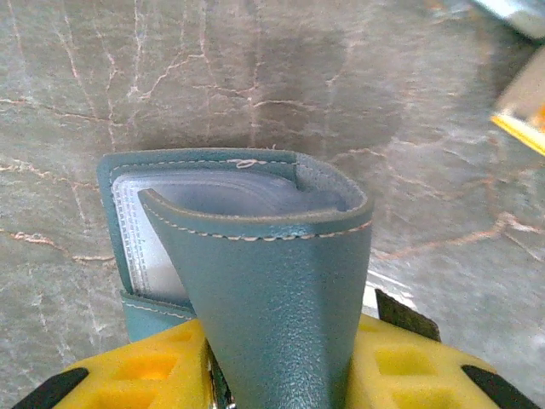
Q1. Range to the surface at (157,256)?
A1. 98mm

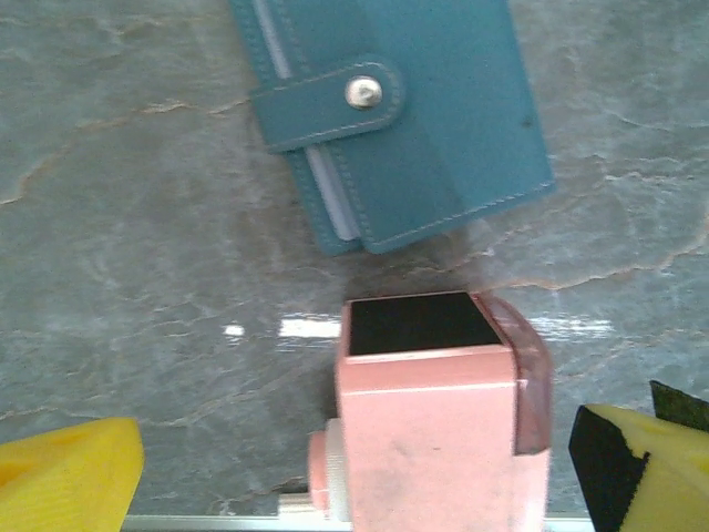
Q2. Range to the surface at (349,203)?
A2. 148mm

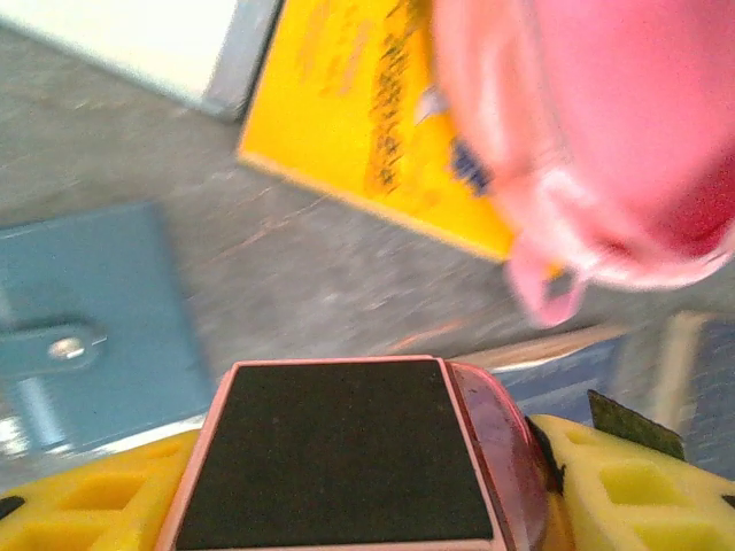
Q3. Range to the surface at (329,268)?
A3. 250mm

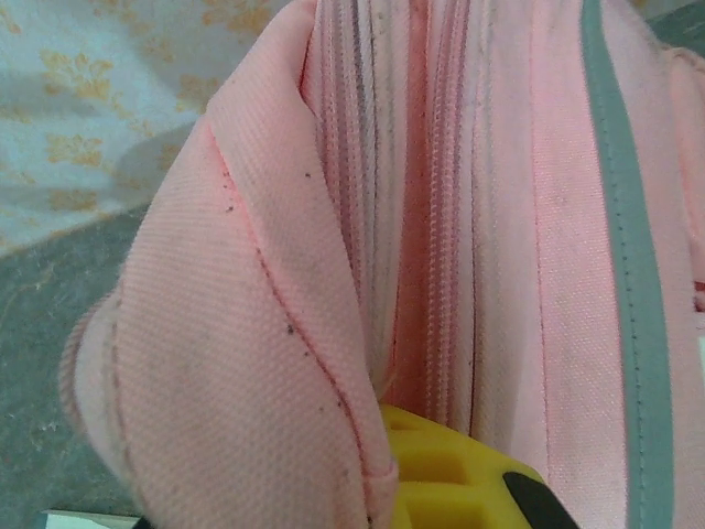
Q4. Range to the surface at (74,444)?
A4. 427mm

